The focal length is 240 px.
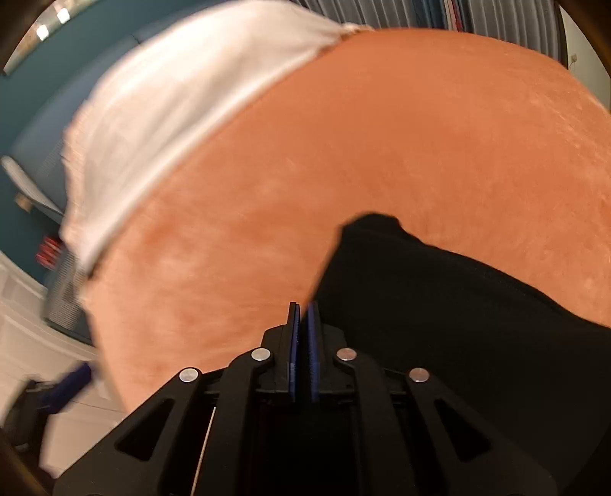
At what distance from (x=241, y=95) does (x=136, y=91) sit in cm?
34.6

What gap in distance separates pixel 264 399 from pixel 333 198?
20.9 cm

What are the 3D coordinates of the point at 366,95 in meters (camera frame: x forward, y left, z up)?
(0.345, -0.113, 0.276)

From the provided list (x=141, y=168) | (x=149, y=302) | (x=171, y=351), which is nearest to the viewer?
(x=171, y=351)

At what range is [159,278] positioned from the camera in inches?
10.46

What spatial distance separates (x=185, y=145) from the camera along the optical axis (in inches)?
19.65

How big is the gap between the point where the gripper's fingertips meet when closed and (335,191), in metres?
0.16

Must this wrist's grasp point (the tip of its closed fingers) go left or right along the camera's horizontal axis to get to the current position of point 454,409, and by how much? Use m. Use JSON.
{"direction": "right", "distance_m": 0.046}

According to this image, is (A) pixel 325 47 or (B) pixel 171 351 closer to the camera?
(B) pixel 171 351

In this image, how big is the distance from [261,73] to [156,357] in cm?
77.0

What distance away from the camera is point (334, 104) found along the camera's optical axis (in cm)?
36.2

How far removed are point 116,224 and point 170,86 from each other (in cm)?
40.7

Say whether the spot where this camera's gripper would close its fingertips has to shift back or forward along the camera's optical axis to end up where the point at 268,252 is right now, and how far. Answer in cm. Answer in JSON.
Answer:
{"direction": "forward", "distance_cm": 10.4}

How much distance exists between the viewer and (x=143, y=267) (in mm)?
293

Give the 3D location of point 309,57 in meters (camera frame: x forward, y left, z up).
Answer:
(0.653, -0.023, 0.705)

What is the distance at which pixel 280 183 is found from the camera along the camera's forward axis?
0.28 meters

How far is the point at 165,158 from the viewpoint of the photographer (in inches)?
19.39

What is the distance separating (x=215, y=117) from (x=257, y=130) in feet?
0.79

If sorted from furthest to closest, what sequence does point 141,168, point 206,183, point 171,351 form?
point 141,168
point 206,183
point 171,351

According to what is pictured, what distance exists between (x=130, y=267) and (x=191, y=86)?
0.52 meters

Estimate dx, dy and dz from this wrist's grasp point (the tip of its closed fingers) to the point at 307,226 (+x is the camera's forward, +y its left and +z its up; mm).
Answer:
(105, -3, 60)

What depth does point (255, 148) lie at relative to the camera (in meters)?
0.36

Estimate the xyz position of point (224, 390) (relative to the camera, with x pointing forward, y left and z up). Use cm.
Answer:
(6.4, 2.6, -4.6)

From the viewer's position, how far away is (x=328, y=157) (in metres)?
0.28

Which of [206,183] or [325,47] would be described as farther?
[325,47]

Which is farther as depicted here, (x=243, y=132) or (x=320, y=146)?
(x=243, y=132)

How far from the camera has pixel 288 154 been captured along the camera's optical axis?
313mm
